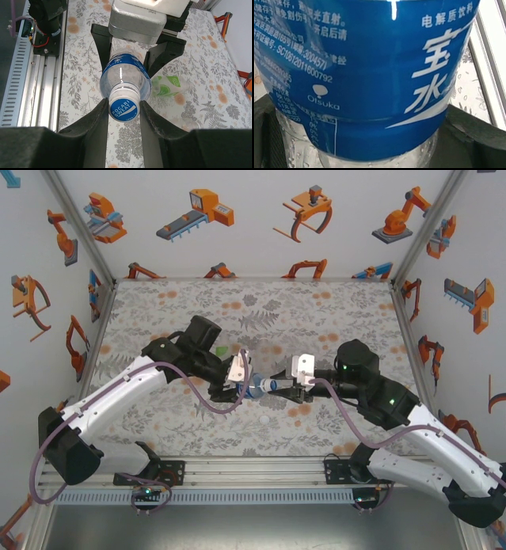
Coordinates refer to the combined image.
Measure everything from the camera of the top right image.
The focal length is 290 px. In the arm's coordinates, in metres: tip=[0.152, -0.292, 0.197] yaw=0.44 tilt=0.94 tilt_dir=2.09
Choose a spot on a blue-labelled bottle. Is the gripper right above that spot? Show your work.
Blue-labelled bottle: pixel (361, 42)
Spot straight below the gripper: (354, 86)
Gap right in the image ≈ 0.013 m
Gap up in the image ≈ 0.014 m
Image right, in the arm's axes = (cos(yaw), sin(yaw)) = (cos(0.44), sin(0.44)) = (0.905, 0.426)
Image up, in the arm's axes = (-sin(yaw), cos(yaw)) = (-0.426, 0.905)
Move = gap right * image right + gap up * image up = 0.013 * (0.905, 0.426) + 0.014 * (-0.426, 0.905) = (0.006, 0.018) m
New position = tip + move = (0.152, -0.292) + (0.006, 0.018) = (0.158, -0.274) m
Length of the move = sqrt(0.006^2 + 0.018^2) = 0.019 m
Lined up (within 0.02 m)? 0.019 < 0.02, so yes
